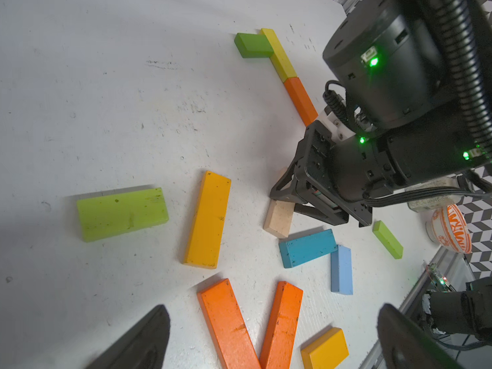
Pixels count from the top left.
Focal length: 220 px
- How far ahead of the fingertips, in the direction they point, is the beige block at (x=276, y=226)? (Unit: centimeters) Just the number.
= 15.6
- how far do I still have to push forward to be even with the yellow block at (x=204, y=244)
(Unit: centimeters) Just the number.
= 10.1
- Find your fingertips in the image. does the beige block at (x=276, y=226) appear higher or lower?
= higher
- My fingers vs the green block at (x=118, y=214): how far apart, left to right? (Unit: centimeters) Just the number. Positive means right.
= -11.7
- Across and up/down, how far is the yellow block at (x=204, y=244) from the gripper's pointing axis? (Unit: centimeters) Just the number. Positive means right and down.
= [-5.5, 5.7]
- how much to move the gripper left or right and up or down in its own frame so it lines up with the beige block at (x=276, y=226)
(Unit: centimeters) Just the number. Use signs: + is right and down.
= [1.9, 7.9]
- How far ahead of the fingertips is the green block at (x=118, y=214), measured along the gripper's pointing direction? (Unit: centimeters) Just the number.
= 8.7
